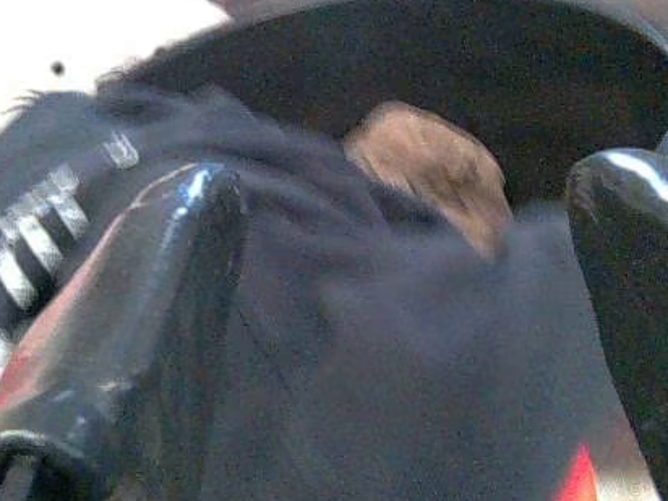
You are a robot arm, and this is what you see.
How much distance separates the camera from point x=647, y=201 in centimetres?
I'd estimate 7.8 centimeters.
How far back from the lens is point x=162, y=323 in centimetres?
6.2 centimeters from the camera.
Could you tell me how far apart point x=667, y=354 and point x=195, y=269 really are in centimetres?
They're about 5.3 centimeters apart.
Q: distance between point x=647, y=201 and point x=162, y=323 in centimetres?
approx 5.7 centimeters
